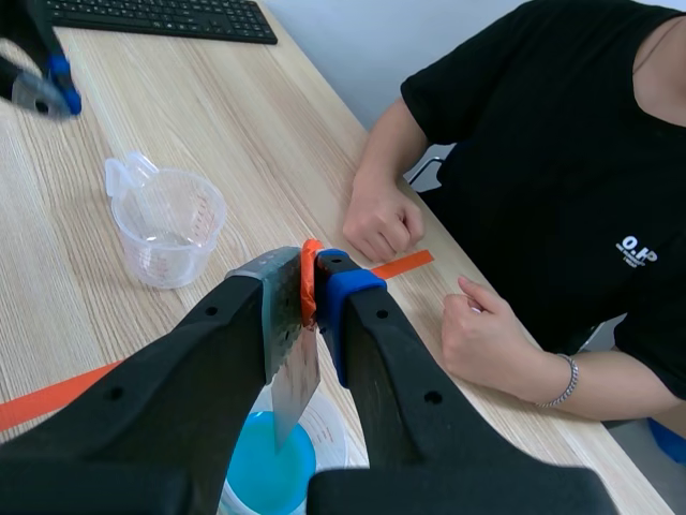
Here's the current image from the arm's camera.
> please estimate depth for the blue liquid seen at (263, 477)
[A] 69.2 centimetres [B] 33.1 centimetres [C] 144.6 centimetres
B
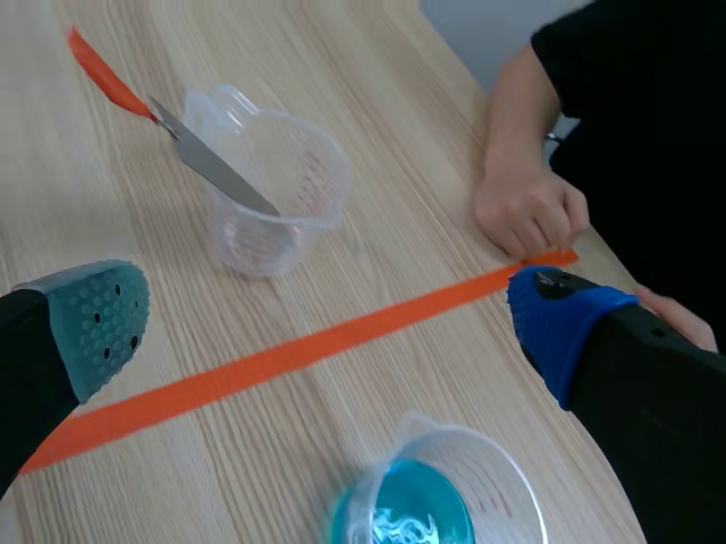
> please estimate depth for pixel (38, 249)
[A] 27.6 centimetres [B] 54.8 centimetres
A
